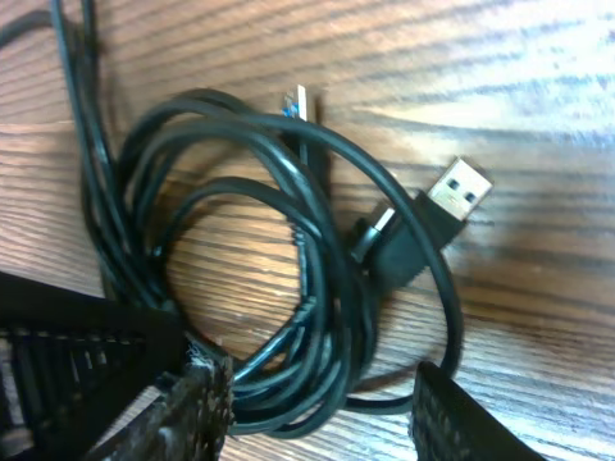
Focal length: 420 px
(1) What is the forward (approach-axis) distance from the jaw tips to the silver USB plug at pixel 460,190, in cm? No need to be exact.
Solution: 4 cm
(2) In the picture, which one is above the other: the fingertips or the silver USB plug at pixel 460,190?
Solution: the silver USB plug at pixel 460,190
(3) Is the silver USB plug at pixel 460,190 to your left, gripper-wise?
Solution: no
